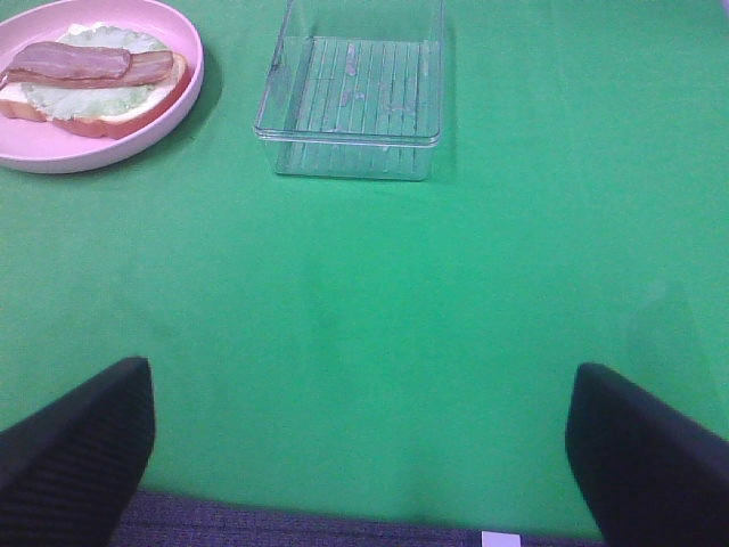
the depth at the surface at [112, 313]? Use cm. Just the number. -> 37.3
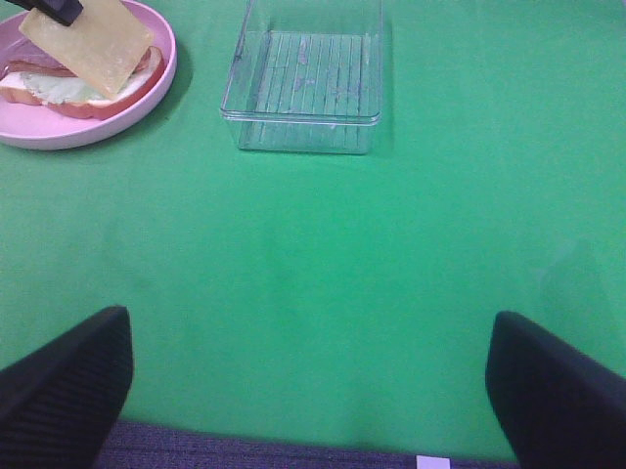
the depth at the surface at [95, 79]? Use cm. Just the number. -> 43.1
